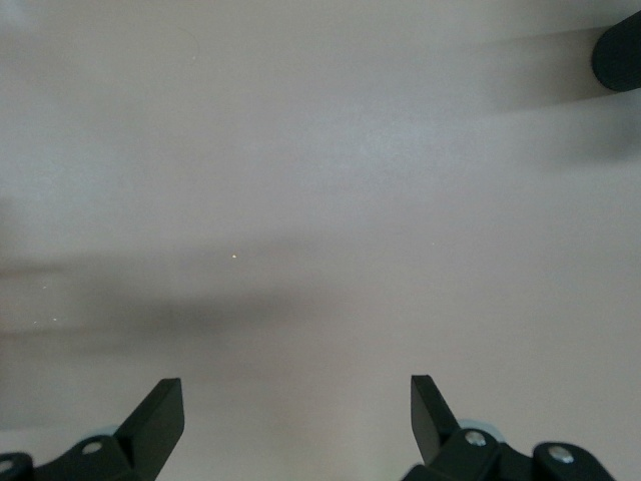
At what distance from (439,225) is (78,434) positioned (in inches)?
27.51

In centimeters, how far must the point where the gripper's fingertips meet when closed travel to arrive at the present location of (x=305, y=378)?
50.3

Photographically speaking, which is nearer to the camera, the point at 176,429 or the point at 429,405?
the point at 429,405

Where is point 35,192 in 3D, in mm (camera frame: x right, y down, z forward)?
(-448, -77, 598)

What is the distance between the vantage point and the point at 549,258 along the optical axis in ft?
1.99

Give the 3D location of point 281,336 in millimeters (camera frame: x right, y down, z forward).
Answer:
(-67, 153, 629)

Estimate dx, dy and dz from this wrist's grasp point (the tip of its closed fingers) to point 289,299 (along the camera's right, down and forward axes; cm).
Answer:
(-4.2, 3.1, 45.6)

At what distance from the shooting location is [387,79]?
0.57 meters

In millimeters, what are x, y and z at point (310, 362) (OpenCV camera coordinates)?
(-20, 197, 635)

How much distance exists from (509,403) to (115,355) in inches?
25.95

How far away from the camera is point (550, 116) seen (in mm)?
576

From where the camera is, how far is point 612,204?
0.59 meters

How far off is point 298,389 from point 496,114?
53.2cm

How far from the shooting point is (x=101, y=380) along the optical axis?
25.31 inches

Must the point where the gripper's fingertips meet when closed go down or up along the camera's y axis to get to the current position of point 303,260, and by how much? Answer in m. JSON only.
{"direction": "up", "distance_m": 0.032}

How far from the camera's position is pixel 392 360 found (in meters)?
0.63

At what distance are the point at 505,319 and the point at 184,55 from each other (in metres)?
0.64

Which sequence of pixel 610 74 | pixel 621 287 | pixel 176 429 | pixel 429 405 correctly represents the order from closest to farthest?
pixel 429 405
pixel 176 429
pixel 610 74
pixel 621 287

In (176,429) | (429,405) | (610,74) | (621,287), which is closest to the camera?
(429,405)

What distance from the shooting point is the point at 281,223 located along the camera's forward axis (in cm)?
60.3

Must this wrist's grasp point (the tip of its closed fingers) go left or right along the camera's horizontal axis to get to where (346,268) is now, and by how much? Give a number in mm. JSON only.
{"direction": "right", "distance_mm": 47}

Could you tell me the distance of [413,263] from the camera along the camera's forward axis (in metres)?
0.61

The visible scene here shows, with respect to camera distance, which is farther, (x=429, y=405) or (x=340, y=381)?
(x=340, y=381)

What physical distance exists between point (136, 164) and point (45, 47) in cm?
21.1

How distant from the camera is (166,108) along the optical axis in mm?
579

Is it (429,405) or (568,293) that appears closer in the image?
(429,405)

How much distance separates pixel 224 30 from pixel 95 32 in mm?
191
